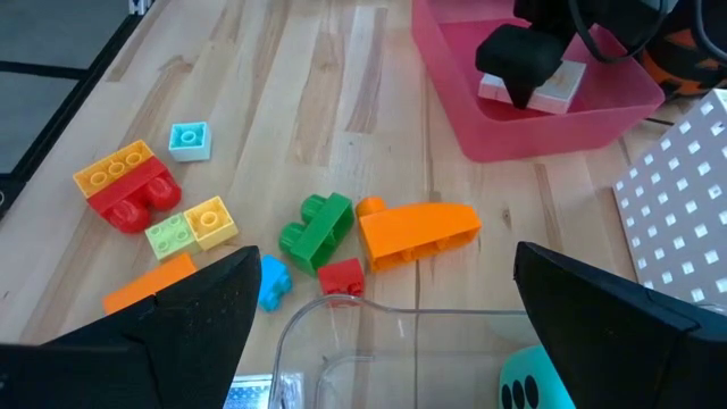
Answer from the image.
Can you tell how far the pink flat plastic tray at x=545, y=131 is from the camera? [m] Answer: 0.338
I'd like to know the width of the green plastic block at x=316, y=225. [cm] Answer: 4.1
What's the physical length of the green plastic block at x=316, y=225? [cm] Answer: 6.7
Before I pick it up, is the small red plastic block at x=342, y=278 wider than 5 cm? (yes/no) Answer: no
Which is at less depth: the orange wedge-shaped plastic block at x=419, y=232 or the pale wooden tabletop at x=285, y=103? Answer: orange wedge-shaped plastic block
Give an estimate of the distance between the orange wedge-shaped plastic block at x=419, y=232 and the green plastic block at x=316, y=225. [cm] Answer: 8.2
